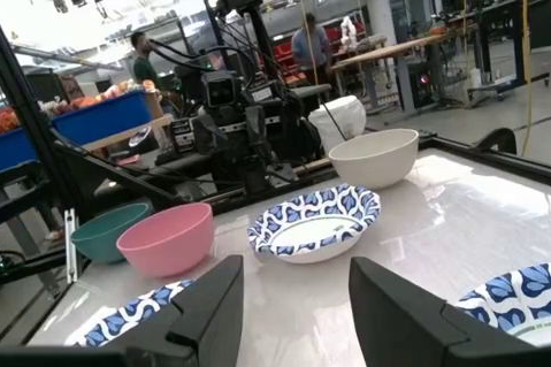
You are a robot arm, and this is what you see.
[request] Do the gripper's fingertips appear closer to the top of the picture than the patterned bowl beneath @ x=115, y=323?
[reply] Yes
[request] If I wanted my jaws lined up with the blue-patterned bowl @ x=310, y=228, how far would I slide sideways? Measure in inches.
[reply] 2.5 inches to the right
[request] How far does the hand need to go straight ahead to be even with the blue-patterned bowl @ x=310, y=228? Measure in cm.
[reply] 39.1 centimetres
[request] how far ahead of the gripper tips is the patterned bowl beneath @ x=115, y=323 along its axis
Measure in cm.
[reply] 22.2 centimetres
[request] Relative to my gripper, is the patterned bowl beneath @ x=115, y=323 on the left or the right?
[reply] Left
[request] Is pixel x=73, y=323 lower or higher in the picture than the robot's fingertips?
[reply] Lower
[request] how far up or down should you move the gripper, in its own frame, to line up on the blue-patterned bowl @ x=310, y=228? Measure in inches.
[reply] 6.1 inches down
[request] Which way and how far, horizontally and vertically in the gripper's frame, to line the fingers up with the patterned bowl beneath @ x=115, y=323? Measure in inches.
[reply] 6.3 inches to the left; 7.5 inches down
